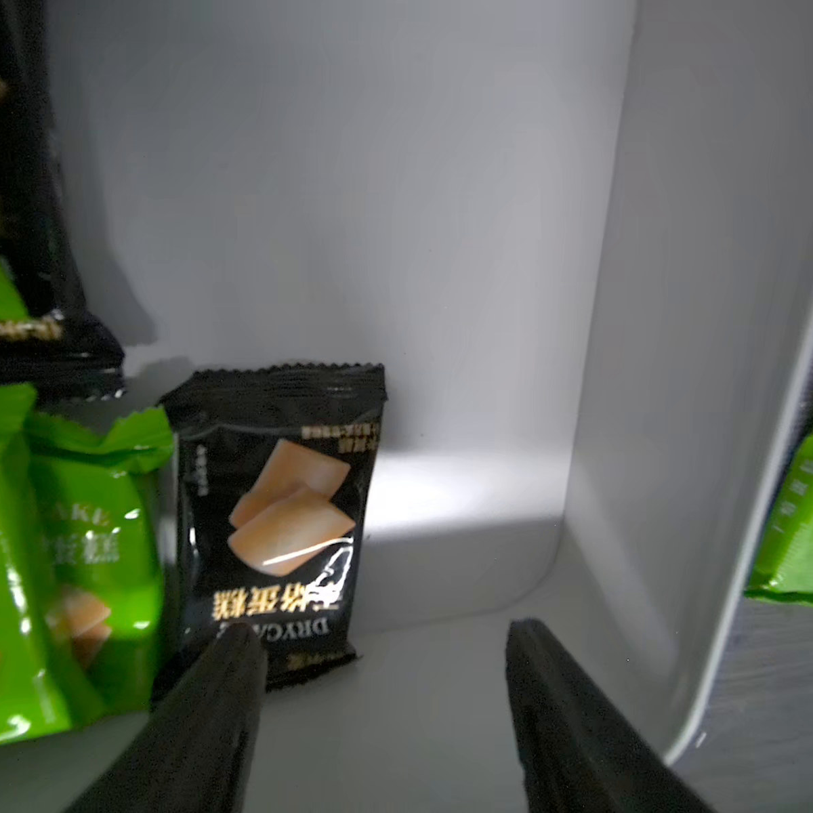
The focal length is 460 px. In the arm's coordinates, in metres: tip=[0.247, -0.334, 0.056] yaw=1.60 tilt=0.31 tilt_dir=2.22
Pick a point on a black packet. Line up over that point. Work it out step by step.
Black packet: at (278, 522)
Spot straight below the gripper: (350, 590)
Error right in the picture ≈ -0.016 m
Error up in the picture ≈ 0.021 m
Picture right, in the arm's axes = (cos(yaw), sin(yaw)) = (cos(1.60), sin(1.60)) = (-0.029, 1.000)
Picture up, in the arm's axes = (-sin(yaw), cos(yaw)) = (-1.000, -0.029)
Move = error right × picture right + error up × picture up = -0.016 × (-0.029, 1.000) + 0.021 × (-1.000, -0.029) = (-0.021, -0.017) m
Goal = tip + move = (0.247, -0.334) + (-0.021, -0.017) = (0.226, -0.351) m
Distance to move = √((-0.021)² + (-0.017)²) = 0.027 m
Lined up to begin with (within 0.02 m)? 0.027 ≥ 0.02, so no
